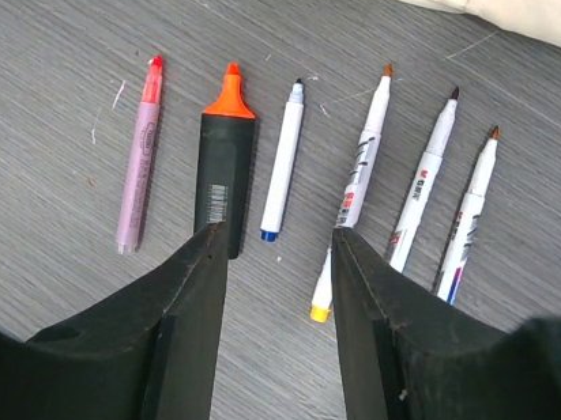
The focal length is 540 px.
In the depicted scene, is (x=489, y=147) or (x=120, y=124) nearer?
(x=489, y=147)

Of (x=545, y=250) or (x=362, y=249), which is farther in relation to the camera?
(x=545, y=250)

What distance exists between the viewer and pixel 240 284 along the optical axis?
28.7cm

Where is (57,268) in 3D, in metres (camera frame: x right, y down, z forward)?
(-0.122, 0.032, 0.296)

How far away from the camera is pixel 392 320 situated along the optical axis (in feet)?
0.267

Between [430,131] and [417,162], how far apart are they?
0.057ft

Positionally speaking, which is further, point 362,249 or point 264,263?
point 264,263

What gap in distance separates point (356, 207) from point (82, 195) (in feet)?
0.483

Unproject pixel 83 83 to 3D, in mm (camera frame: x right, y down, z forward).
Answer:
(-106, -68, 285)

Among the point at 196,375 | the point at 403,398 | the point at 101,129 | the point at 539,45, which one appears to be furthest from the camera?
the point at 101,129

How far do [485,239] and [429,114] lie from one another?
70mm

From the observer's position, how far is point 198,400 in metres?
0.105

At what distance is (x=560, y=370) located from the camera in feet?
0.109

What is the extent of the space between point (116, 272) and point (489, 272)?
19.7 cm

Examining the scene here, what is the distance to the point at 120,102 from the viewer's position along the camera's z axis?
0.284 m

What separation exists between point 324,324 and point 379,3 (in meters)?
0.169

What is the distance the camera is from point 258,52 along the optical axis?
275 millimetres

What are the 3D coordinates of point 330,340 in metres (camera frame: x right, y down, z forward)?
(0.026, 0.068, 0.286)

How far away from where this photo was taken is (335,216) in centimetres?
28.0

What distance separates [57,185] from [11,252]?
46mm

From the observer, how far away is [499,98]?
0.875ft

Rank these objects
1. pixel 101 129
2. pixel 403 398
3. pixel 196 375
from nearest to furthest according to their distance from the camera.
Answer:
pixel 403 398 → pixel 196 375 → pixel 101 129

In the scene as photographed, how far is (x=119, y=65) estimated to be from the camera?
28.3 cm
